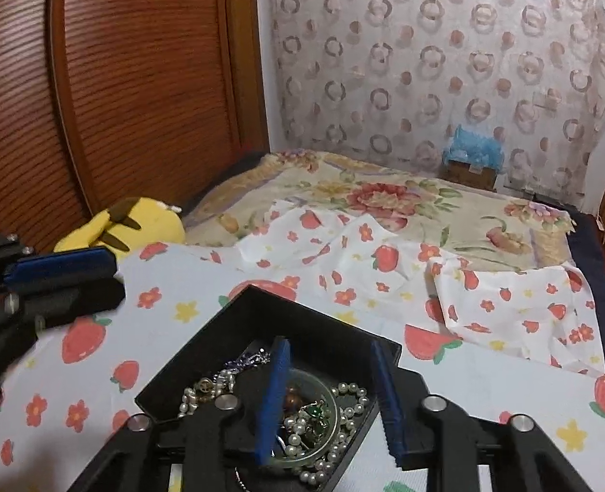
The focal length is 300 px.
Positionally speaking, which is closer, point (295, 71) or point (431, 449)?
point (431, 449)

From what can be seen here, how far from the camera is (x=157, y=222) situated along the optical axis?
0.649 m

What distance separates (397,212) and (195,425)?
3.222ft

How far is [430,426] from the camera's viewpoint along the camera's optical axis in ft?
0.212

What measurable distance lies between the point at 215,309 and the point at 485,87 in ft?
6.144

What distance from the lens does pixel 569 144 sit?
3.809 ft

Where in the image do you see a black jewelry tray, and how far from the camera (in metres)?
(284, 315), 0.214 metres

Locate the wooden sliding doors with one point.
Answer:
(91, 92)

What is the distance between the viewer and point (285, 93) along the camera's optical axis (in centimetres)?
200.1

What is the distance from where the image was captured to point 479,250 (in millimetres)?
763

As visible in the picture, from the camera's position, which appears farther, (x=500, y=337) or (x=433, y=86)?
(x=433, y=86)

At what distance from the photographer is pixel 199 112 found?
1.026 metres

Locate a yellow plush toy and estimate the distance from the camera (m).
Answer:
(130, 225), 0.620 m

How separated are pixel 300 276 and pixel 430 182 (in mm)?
775

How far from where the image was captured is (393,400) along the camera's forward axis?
77mm

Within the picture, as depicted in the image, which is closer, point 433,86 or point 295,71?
point 433,86

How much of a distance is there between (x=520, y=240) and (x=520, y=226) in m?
0.100

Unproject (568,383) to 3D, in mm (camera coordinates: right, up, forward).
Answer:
(227, -113, 157)

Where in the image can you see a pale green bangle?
[327,401]

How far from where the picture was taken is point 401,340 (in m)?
0.234

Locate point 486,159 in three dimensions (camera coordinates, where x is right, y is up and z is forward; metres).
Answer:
(1.069, 0.544, 1.465)
